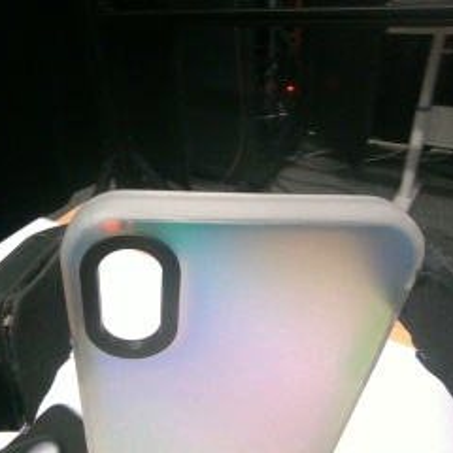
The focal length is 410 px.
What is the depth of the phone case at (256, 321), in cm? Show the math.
Actual span ≈ 6.4 cm
Edges: (70, 321), (393, 321)
Span in pixels = 393 − 70 = 323 px
Depth = focal length × actual span ÷ span in pixels = 410 × 6.4 ÷ 323 = 8.1 cm
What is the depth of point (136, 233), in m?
0.070
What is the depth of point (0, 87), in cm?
120.0
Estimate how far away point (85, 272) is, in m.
0.073
